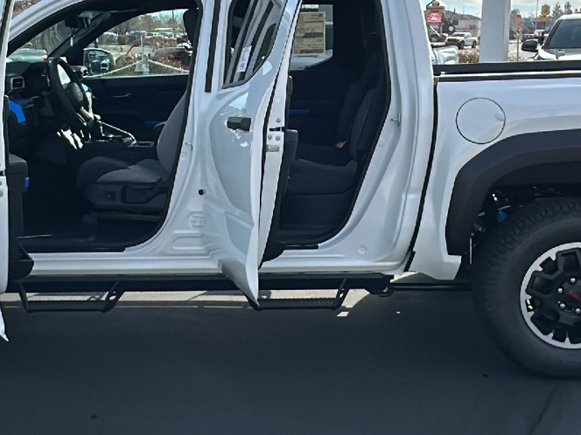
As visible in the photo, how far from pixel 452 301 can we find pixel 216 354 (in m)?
1.66

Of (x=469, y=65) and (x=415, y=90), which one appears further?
(x=469, y=65)

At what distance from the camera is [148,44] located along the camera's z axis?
5222 millimetres

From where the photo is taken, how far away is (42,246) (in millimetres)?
3959

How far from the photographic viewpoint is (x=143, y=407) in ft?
12.3

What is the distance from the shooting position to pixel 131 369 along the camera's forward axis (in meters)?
4.16

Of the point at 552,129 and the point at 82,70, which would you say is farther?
the point at 82,70

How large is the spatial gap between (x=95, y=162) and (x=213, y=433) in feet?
5.07

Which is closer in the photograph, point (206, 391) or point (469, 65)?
point (206, 391)

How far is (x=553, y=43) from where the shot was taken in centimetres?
1317

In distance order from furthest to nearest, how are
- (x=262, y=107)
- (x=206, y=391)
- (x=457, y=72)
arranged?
(x=457, y=72)
(x=206, y=391)
(x=262, y=107)

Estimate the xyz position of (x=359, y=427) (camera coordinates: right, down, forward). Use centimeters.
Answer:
(28, 85, 358)

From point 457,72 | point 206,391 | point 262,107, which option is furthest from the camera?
point 457,72

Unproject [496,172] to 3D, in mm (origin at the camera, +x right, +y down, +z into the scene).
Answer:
(890, -197, 3811)

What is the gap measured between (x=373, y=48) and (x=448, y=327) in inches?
62.1

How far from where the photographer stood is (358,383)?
13.2ft

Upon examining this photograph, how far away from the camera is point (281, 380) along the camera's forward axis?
4.05 meters

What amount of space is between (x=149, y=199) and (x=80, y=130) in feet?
3.30

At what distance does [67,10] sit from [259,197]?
1506 mm

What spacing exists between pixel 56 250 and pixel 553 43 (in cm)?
1086

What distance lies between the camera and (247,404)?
3790mm

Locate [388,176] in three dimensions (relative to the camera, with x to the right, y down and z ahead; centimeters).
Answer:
(44, -19, 389)

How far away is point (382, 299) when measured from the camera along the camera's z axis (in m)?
5.29
